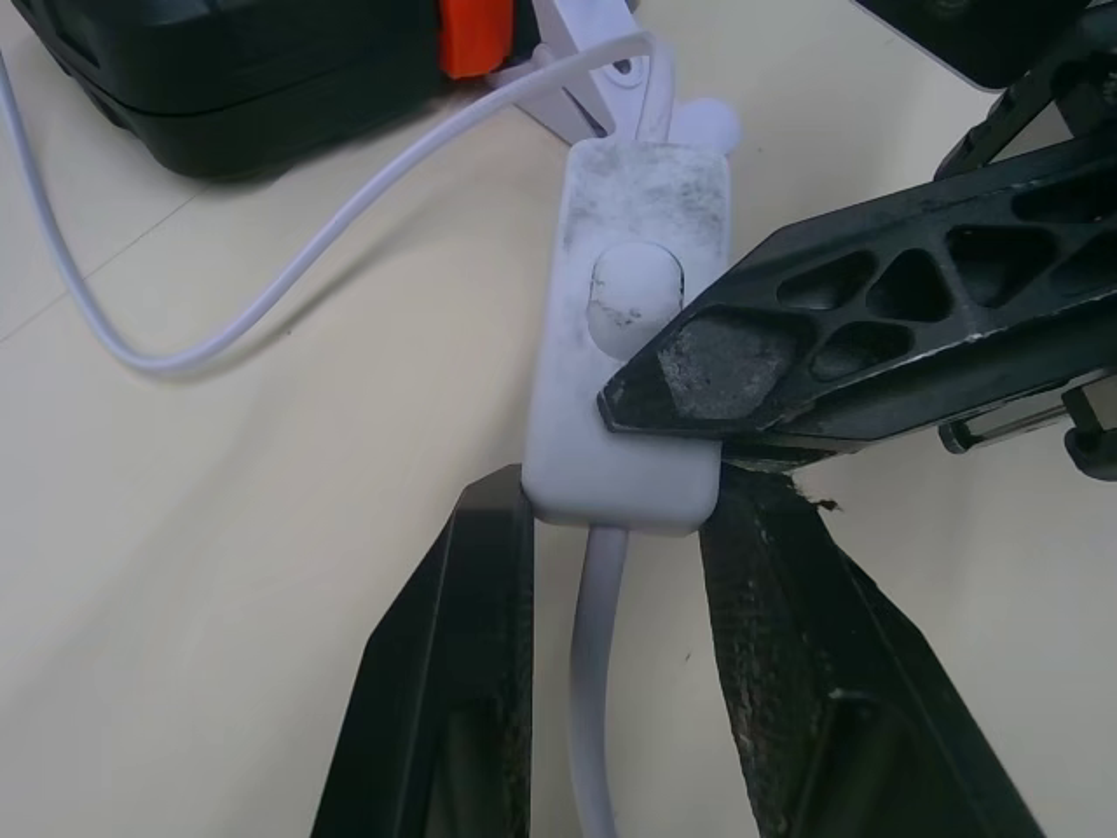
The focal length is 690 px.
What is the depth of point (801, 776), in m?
0.06
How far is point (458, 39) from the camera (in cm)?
25.8
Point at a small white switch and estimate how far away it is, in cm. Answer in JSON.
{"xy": [629, 334], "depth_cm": 8.6}
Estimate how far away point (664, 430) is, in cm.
8.0
